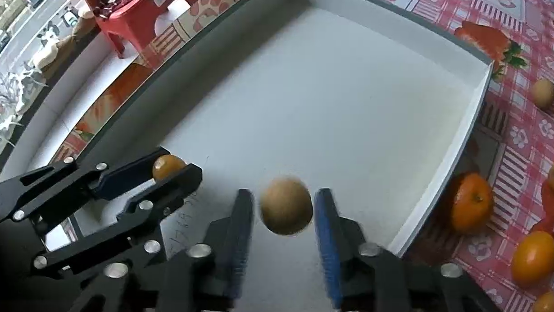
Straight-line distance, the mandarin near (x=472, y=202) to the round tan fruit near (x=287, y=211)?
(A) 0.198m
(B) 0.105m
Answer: B
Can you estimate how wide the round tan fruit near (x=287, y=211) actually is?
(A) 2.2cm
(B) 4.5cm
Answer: A
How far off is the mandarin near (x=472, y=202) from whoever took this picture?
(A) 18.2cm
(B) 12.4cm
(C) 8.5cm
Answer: B
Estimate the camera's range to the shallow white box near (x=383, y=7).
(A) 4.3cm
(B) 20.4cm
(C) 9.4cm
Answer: B
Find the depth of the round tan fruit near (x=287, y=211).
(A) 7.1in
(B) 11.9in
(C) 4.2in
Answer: C
